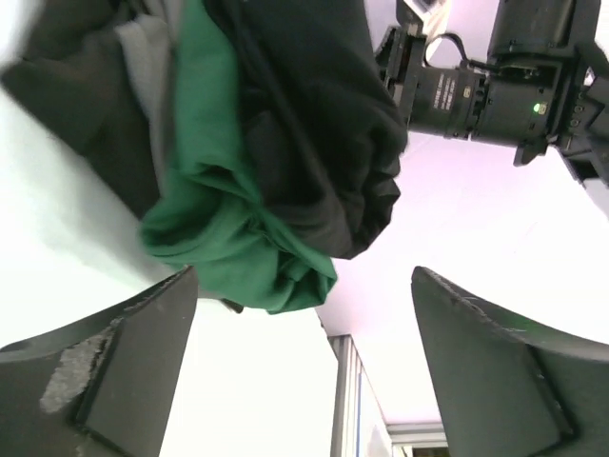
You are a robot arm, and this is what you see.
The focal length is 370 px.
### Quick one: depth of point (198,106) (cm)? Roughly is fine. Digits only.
18

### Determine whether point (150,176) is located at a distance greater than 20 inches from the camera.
No

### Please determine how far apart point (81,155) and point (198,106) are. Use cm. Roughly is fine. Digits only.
7

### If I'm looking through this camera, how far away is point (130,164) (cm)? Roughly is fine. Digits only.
20

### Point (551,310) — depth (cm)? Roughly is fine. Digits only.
57

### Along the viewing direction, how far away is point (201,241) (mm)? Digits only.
189

